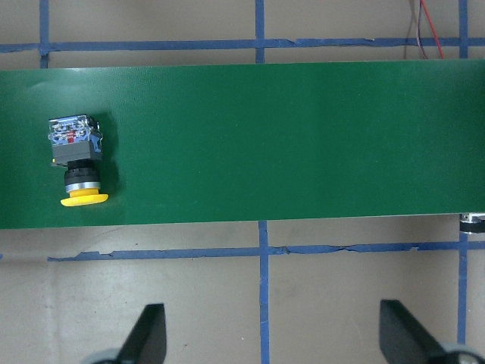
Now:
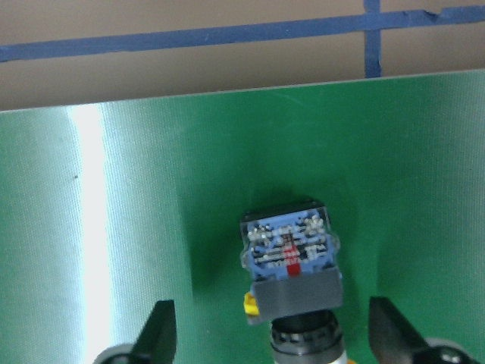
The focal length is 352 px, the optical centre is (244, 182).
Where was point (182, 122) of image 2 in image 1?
[152, 78]
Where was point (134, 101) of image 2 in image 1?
[131, 68]
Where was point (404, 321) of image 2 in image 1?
on the gripper
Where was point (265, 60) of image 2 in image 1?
[202, 59]
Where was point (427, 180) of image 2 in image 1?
[265, 112]
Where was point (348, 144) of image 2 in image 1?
[229, 93]
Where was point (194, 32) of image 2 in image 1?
[165, 42]
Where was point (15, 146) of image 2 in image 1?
[72, 85]
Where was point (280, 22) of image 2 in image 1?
[211, 40]
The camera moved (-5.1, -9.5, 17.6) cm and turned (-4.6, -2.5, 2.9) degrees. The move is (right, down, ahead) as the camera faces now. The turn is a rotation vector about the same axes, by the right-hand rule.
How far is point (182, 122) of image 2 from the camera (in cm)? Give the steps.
In image 1: (152, 78)
Lens distortion: small
Corrected for the turn = (152, 78) rotated by (4.6, 2.5, -2.9) degrees = (160, 52)
Shift in y = 52 - 122 = -70 px
Pixels from centre = 52 - 182 = -130 px
Depth = (focal length × move down - pixels from centre × move ahead) / shift = (352 × (-9.5) - (-130) × 17.6) / (-70) = (-3344 - (-2288)) / (-70) = -1056 / (-70) = 15.1 cm
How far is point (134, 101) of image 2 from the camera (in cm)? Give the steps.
In image 1: (131, 68)
Lens distortion: small
Corrected for the turn = (131, 68) rotated by (4.6, 2.5, -2.9) degrees = (138, 43)
Shift in y = 43 - 101 = -58 px
Pixels from centre = 43 - 182 = -139 px
Depth = (focal length × move down - pixels from centre × move ahead) / shift = (352 × (-9.5) - (-139) × 17.6) / (-58) = (-3344 - (-2446.4)) / (-58) = -897.6 / (-58) = 15.5 cm
